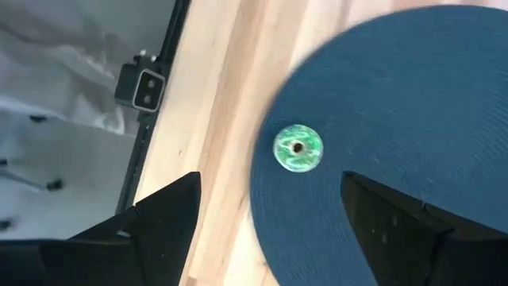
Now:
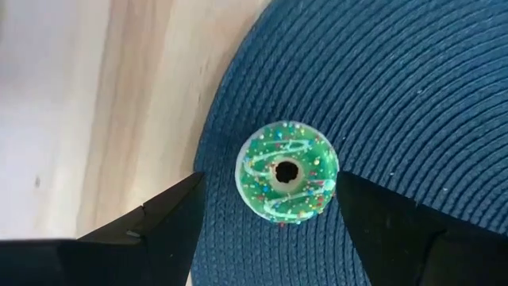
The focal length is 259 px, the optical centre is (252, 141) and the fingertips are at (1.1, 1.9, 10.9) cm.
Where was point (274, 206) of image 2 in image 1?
[291, 161]
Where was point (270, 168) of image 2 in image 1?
[290, 145]
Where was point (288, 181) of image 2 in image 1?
[299, 152]
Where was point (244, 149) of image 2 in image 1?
[278, 136]
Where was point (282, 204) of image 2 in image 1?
[295, 160]
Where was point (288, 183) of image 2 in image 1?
[298, 152]
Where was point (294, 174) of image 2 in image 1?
[301, 148]
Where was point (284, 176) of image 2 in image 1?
[297, 150]
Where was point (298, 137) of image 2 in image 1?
[302, 131]
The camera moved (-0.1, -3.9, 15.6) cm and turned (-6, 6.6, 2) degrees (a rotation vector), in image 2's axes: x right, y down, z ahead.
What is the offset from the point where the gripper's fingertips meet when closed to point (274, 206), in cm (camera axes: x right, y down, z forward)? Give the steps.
In image 1: (291, 161)
Lens distortion: small
Corrected for the turn = (291, 161) rotated by (6, -6.6, -2) degrees = (261, 133)
Parallax in y = 133 − 206 = -73 px
Pixels from centre = 133 − 141 = -8 px
Depth = (focal length × move down − pixels from centre × move ahead) / parallax = (259 × (-3.9) − (-8) × 15.6) / (-73) = (-1010.1 − (-124.8)) / (-73) = -885.3 / (-73) = 12.1 cm
Right of the camera = (x − centre x) × depth / focal length = (274 − 252) × 12.1 / 259 = 1.0 cm
Down from the camera = (y − centre y) × depth / focal length = (206 − 141) × 12.1 / 259 = 3.0 cm
Offset = (right, down, depth) − fingertips = (1.0, 3.0, 12.1) − (1.1, 1.9, 10.9) = (-0.1, 1.1, 1.2) cm
Between the fingers? maybe
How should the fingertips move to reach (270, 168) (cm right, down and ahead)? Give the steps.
In image 1: (290, 145)
Lens distortion: small
Corrected for the turn = (290, 145) rotated by (6, -6.6, -2) degrees = (260, 117)
Parallax in y = 117 − 168 = -51 px
Pixels from centre = 117 − 141 = -24 px
Depth = (focal length × move down − pixels from centre × move ahead) / parallax = (259 × (-3.9) − (-24) × 15.6) / (-51) = (-1010.1 − (-374.4)) / (-51) = -635.7 / (-51) = 12.5 cm
Right of the camera = (x − centre x) × depth / focal length = (270 − 252) × 12.5 / 259 = 0.9 cm
Down from the camera = (y − centre y) × depth / focal length = (168 − 141) × 12.5 / 259 = 1.3 cm
Offset = (right, down, depth) − fingertips = (0.9, 1.3, 12.5) − (1.1, 1.9, 10.9) = (-0.2, -0.6, 1.6) cm
Between the fingers? no
